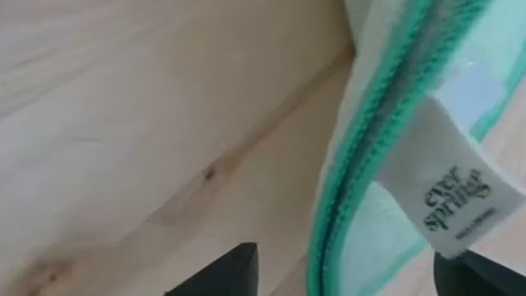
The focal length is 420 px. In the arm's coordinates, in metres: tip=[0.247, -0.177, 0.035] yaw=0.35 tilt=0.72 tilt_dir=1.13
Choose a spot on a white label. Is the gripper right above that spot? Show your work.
White label: at (459, 196)
Going straight down, the gripper lands at: (272, 258)
Offset right in the image: about 0.001 m
Offset up in the image: about 0.015 m
Image right, in the arm's axes = (cos(yaw), sin(yaw)) = (cos(0.35), sin(0.35)) = (0.939, 0.343)
Image up, in the arm's axes = (-sin(yaw), cos(yaw)) = (-0.343, 0.939)
Move = offset right * image right + offset up * image up = 0.001 * (0.939, 0.343) + 0.015 * (-0.343, 0.939) = (-0.004, 0.014) m
Target = tip + move = (0.247, -0.177) + (-0.004, 0.014) = (0.243, -0.163) m
Distance to move = sqrt((-0.004)^2 + 0.014^2) = 0.015 m
Lined up (within 0.02 m)? 0.015 < 0.02, so yes
